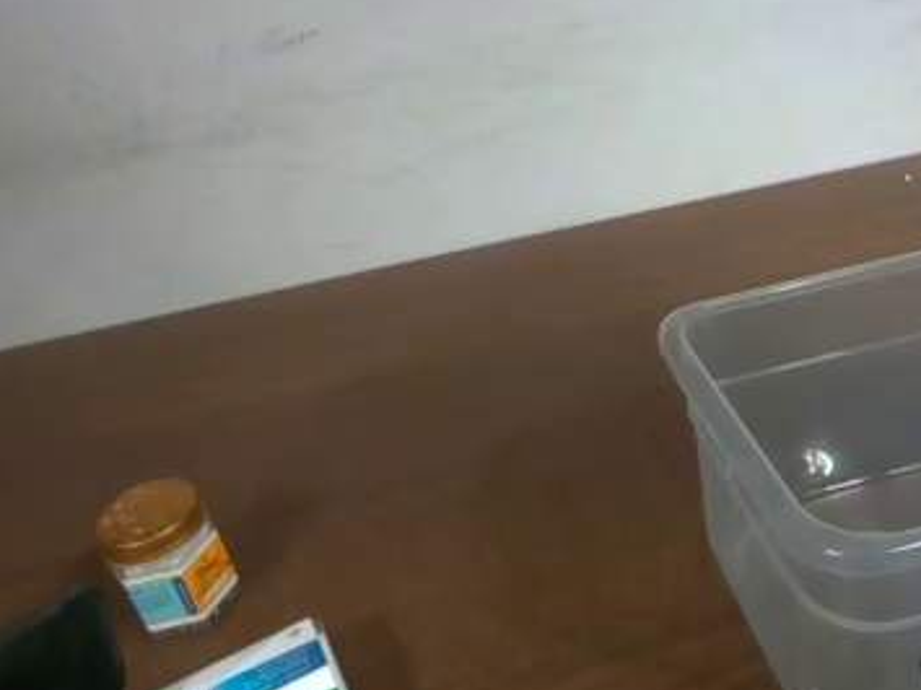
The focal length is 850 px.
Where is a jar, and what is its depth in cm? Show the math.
Position in the image: (154, 530)
Opposite edges: (131, 488), (202, 621)
Apparent span = sqrt((202 - 131)^2 + (621 - 488)^2) = 151 px
Physical span ≈ 5.9 cm
Distance from the camera = focal length * physical span / apparent span = 850 * 5.9 / 151 = 33.2 cm
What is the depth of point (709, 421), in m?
0.25
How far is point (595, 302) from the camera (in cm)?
52.7
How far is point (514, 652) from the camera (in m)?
0.30
